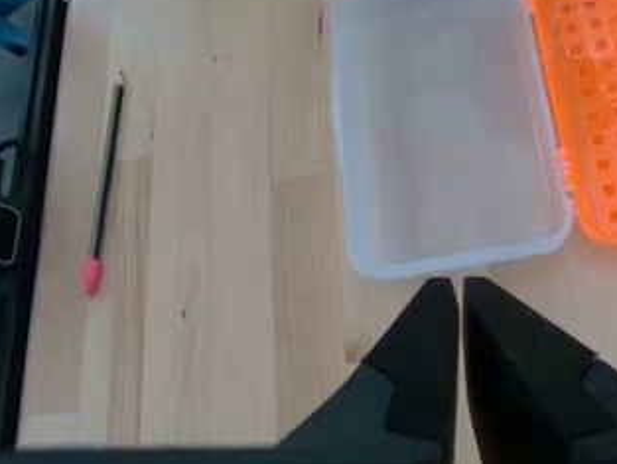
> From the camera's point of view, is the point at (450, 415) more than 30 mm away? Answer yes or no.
Yes.
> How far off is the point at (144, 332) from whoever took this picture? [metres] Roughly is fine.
0.46 m.
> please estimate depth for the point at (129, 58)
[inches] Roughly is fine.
22 in.
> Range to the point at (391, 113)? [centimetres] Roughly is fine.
44 cm.
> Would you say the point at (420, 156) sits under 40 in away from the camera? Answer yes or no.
Yes.
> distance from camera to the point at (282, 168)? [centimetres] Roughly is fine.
46 cm.
